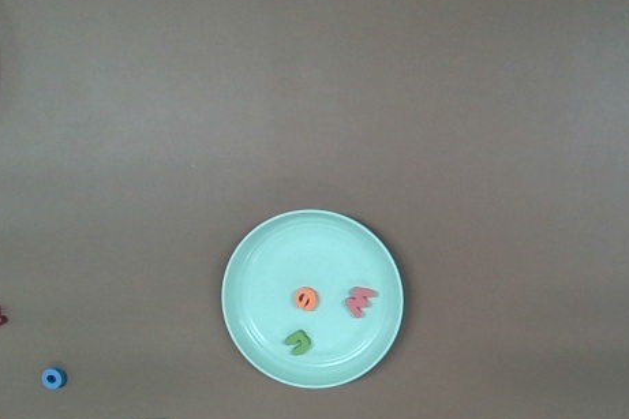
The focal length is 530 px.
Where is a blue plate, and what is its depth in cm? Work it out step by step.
Location: (324, 251)
Endpoints: (223, 299), (403, 299)
Span in the image = 403 − 223 = 180 px
Physical span ≈ 19.7 cm
Depth = focal length × physical span ÷ span in the image = 530 × 19.7 ÷ 180 = 58.0 cm
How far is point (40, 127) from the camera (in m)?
0.596
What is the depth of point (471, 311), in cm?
58.3
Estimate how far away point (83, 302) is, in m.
0.619
